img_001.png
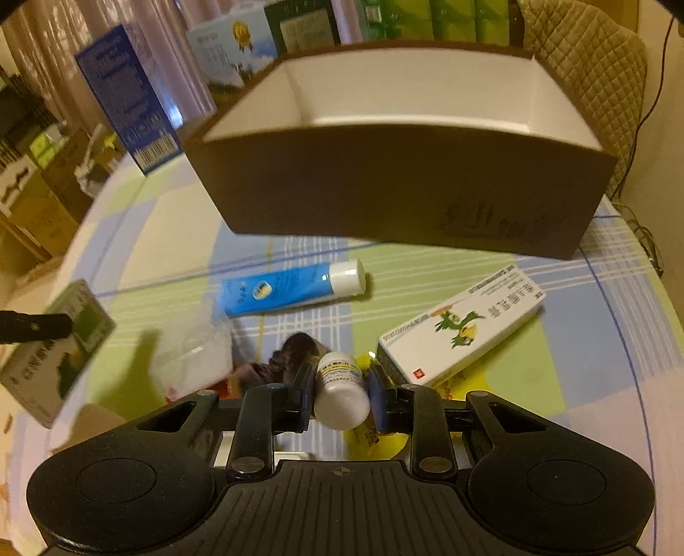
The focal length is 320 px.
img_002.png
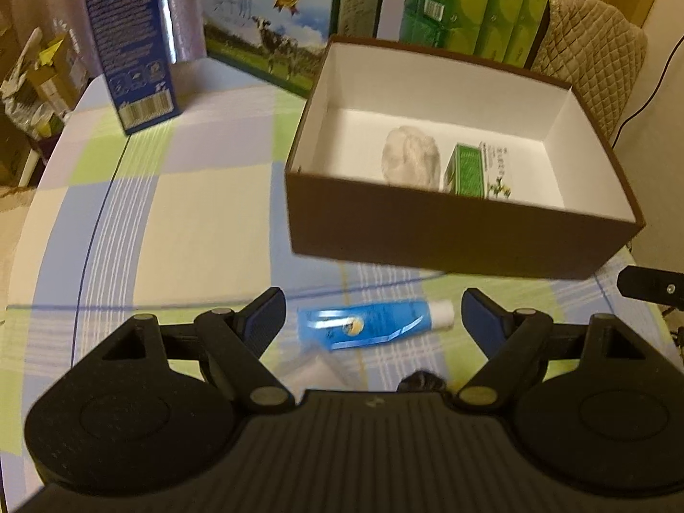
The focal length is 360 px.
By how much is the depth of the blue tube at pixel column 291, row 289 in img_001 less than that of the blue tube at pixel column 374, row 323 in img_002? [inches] 1.9
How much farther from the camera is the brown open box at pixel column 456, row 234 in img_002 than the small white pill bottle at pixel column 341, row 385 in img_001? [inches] 7.3
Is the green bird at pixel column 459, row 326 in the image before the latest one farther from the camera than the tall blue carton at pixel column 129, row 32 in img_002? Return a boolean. false
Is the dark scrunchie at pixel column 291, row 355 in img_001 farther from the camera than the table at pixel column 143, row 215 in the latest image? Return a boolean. false
